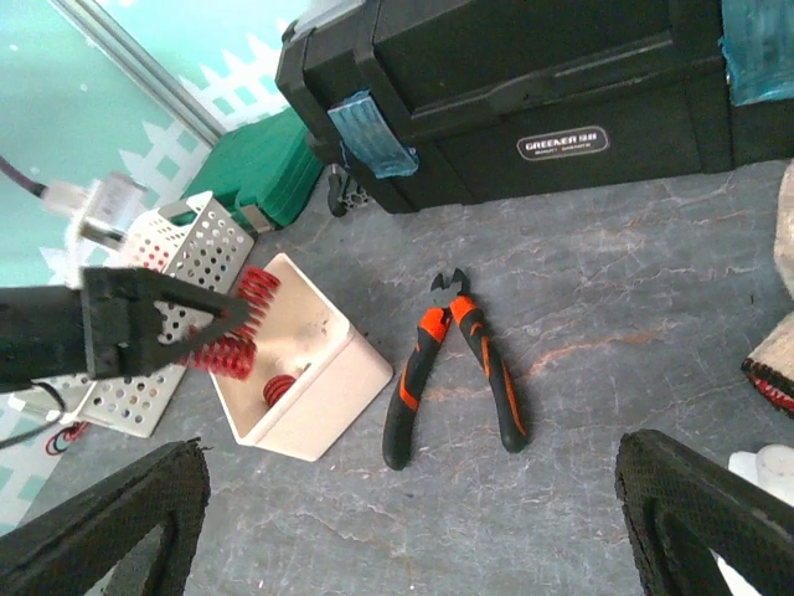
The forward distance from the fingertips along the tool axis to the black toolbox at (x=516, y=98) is 248 millimetres.
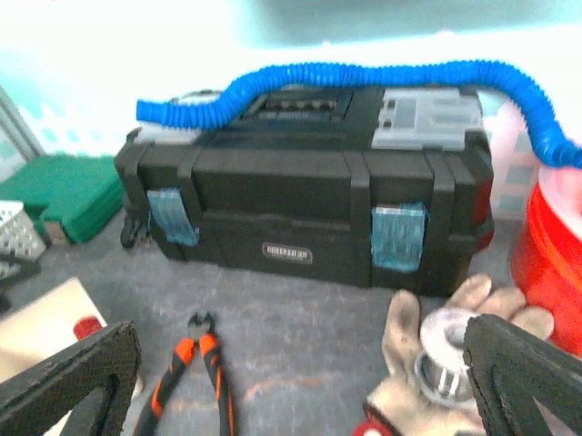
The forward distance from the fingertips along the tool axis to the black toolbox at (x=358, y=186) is 215 millimetres.
